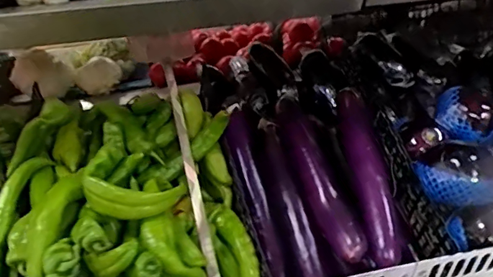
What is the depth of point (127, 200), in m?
0.679
